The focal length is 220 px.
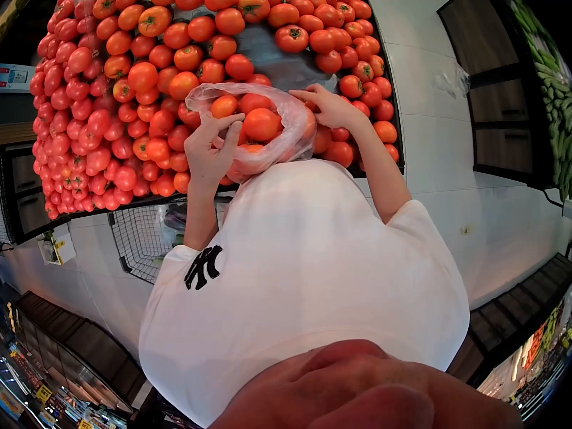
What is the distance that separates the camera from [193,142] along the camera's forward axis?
0.280 m

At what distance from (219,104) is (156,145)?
0.646 feet

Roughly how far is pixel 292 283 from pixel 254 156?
223mm

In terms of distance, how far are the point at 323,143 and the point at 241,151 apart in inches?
8.13

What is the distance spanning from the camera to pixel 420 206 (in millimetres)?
388

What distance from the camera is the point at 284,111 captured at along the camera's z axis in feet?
1.164

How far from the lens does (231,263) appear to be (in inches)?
9.51

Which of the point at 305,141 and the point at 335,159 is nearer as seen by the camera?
the point at 305,141

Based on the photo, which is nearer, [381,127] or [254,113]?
[254,113]

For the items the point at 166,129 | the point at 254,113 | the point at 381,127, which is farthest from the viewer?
the point at 381,127

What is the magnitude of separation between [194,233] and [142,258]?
105.0 cm

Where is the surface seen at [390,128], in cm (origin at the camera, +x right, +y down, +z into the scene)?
(28.2, -22.5, 50.9)

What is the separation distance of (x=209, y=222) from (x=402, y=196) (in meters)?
0.384

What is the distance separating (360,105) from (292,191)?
12.93 inches

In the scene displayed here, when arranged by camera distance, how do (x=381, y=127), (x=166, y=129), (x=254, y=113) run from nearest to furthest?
(x=254, y=113)
(x=166, y=129)
(x=381, y=127)

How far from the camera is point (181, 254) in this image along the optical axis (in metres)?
0.371

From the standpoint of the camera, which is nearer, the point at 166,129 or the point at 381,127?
the point at 166,129

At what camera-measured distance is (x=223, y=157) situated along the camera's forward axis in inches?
11.77

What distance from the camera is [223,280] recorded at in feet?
0.743

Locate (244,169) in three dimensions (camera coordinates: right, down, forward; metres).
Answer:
(-0.074, -0.081, 0.387)

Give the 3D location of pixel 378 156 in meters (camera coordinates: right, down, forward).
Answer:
(0.183, -0.111, 0.393)

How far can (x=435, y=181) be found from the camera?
1.378 meters

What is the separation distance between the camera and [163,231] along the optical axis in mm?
1158
